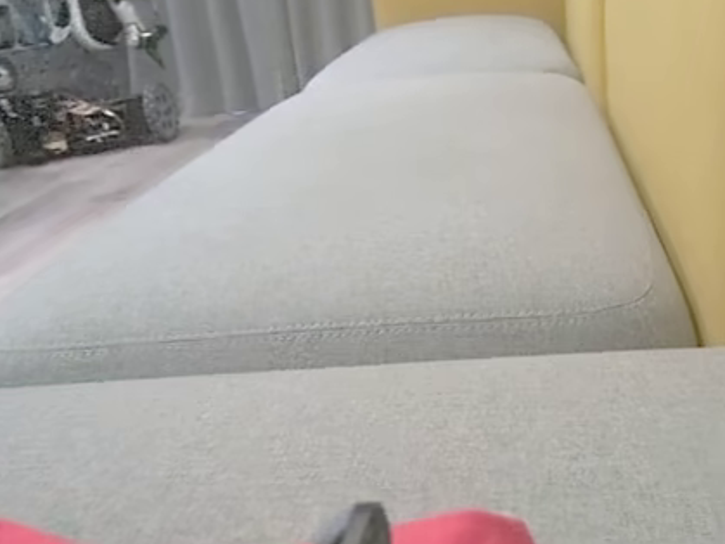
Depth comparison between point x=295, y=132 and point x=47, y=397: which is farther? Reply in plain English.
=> The farther one is point x=295, y=132.
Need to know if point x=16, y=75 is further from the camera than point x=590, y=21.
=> Yes
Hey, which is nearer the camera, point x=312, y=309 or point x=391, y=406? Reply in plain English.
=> point x=391, y=406
